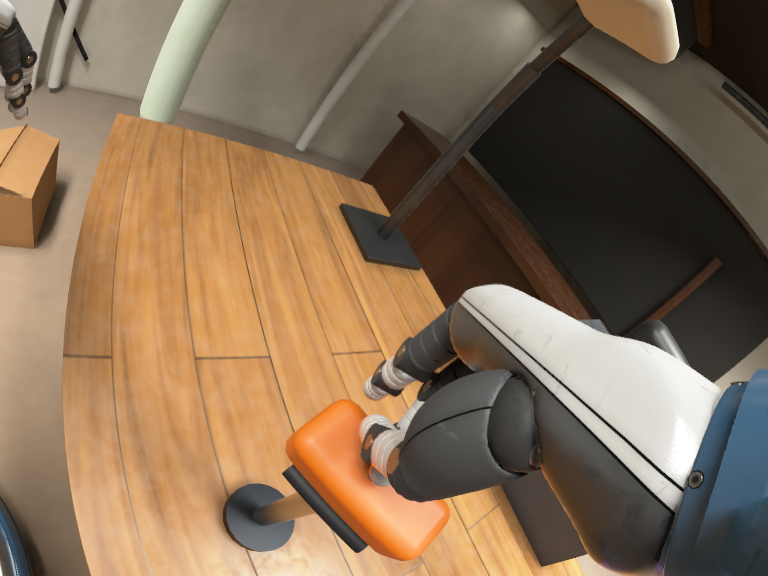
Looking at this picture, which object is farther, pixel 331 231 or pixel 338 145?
pixel 338 145

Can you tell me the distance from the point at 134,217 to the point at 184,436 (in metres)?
0.447

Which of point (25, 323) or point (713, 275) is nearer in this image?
point (25, 323)

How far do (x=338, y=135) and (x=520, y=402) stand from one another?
343.3 centimetres

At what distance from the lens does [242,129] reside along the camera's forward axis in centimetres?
262.4

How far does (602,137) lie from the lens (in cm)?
224.6

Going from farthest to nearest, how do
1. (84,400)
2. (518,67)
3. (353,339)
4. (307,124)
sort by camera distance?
1. (518,67)
2. (307,124)
3. (353,339)
4. (84,400)

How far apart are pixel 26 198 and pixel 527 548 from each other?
1926 mm

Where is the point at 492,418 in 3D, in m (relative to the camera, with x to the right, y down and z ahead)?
(0.032, 0.038, 0.095)

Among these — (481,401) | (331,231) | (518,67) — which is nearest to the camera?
(481,401)

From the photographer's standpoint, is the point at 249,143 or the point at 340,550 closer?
the point at 340,550

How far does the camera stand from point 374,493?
0.683 ft

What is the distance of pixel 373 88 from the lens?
2.850 m

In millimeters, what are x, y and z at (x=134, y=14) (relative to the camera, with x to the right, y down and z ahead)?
(-1703, -1867, 1445)

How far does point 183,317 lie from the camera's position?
53.2cm

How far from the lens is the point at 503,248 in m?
1.908

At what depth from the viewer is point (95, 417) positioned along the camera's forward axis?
338 mm

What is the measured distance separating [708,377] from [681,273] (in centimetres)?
74.8

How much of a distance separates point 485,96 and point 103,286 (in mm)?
3921

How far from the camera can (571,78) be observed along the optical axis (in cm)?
240.4

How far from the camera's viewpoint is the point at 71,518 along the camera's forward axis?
22.76 inches

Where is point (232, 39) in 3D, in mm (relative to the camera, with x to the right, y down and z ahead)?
(-1118, -1834, 1978)

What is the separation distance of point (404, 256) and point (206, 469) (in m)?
0.863
